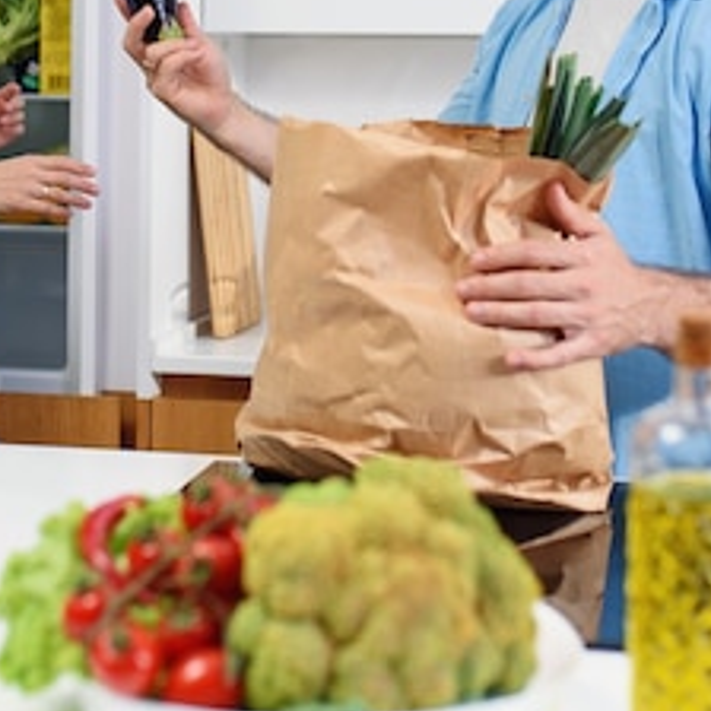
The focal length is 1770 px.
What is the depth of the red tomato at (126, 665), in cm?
80.4
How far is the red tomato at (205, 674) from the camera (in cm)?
79.4
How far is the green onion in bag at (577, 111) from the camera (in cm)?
126.6
